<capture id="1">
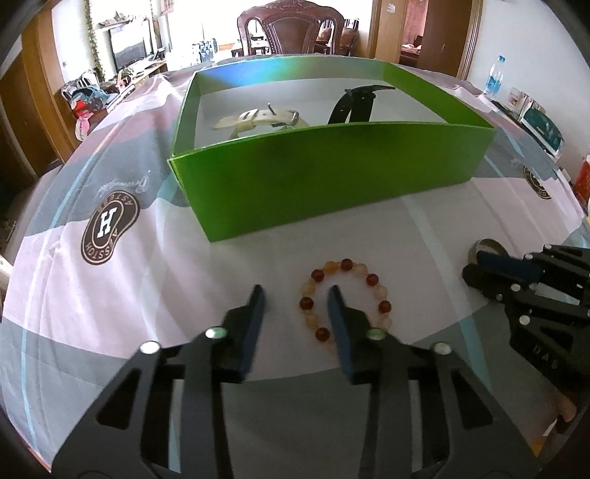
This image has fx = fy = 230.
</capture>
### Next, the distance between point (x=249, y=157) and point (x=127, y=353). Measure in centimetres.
14.3cm

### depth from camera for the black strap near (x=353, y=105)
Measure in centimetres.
15.0cm

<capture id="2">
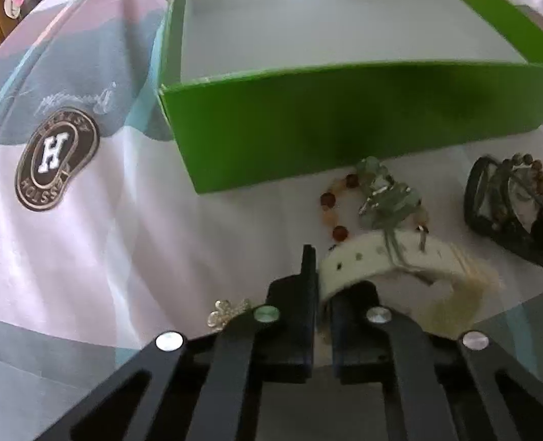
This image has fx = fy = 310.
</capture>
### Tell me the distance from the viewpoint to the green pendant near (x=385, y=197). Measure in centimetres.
14.5cm

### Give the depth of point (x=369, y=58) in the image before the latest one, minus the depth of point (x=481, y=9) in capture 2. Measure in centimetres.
145.2cm

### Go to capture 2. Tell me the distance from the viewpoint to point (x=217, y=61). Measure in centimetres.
21.1cm

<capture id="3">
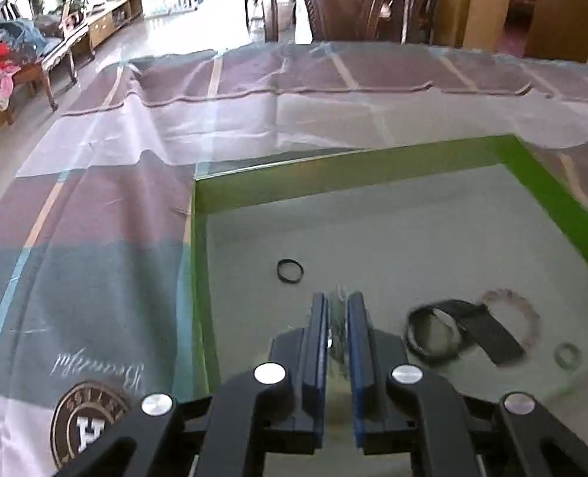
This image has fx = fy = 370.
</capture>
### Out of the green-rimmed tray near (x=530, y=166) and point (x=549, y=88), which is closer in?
the green-rimmed tray near (x=530, y=166)

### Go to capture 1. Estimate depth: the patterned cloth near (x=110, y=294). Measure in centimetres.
12.2cm

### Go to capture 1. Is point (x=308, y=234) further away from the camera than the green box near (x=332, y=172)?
yes

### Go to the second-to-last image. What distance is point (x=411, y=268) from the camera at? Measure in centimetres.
8.8cm

